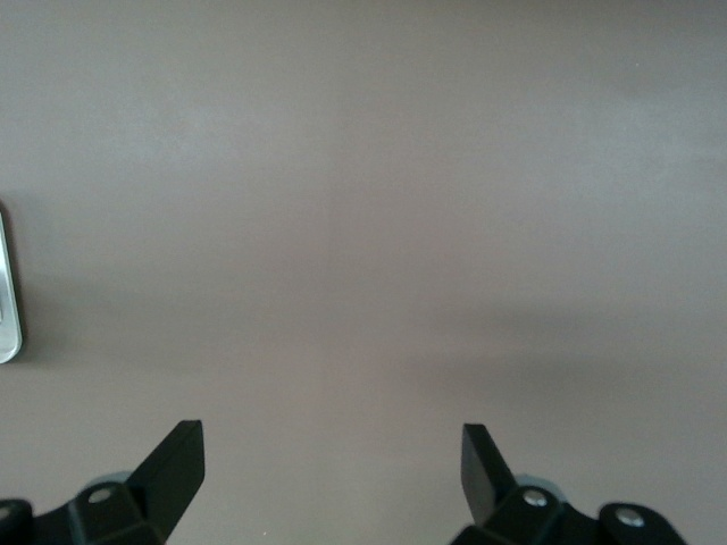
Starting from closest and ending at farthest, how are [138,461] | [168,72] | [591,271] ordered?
[168,72] → [591,271] → [138,461]

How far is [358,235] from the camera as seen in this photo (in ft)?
1.796

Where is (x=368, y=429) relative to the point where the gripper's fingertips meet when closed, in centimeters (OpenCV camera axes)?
(1.4, 14.9, 42.6)

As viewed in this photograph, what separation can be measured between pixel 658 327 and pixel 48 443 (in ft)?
2.713

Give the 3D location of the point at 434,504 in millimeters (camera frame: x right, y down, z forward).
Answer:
(95, 321, 608)

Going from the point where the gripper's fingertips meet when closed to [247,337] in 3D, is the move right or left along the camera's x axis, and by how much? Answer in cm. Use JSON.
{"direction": "left", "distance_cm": 14.3}

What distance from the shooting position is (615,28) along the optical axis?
1.680 feet

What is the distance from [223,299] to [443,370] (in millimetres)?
299

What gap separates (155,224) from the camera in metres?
0.542

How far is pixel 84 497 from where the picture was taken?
0.348ft

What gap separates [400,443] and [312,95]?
0.460 metres

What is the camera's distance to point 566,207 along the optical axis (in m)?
0.544

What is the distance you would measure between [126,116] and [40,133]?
107mm

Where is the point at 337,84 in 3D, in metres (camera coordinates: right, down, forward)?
(-0.034, -0.225, 0.519)

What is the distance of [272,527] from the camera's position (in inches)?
24.09

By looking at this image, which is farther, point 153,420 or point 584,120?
point 153,420

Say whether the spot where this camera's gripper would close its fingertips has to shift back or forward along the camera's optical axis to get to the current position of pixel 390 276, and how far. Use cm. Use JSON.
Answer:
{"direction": "forward", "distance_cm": 39.2}

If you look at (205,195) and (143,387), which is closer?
(205,195)

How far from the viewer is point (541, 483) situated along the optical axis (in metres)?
0.604

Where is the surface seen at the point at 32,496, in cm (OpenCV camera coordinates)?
(-45.9, 30.6, 59.9)

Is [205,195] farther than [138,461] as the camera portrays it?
No

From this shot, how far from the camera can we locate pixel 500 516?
0.101m

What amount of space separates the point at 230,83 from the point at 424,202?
272 millimetres

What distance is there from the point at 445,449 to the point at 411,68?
0.490 meters

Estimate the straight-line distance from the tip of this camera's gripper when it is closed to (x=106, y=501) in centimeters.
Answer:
7.9

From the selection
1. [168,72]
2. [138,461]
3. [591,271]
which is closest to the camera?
[168,72]

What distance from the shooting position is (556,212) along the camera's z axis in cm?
54.6
